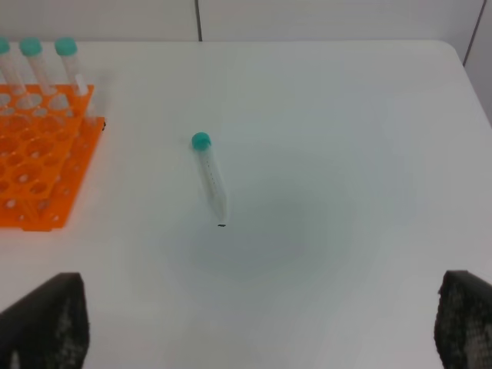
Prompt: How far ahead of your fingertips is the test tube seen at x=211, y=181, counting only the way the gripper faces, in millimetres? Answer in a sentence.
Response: Only counting the approach direction, the test tube seen at x=211, y=181 is forward of the fingertip plane by 375mm.

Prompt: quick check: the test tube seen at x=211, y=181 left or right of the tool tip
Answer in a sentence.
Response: The test tube seen at x=211, y=181 is positioned to the gripper's left.

